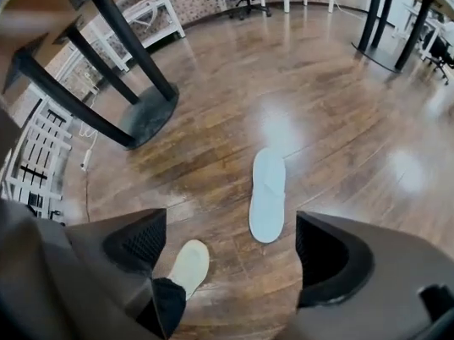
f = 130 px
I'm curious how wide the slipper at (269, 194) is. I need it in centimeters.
10.8 centimeters
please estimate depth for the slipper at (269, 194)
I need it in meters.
0.399 meters
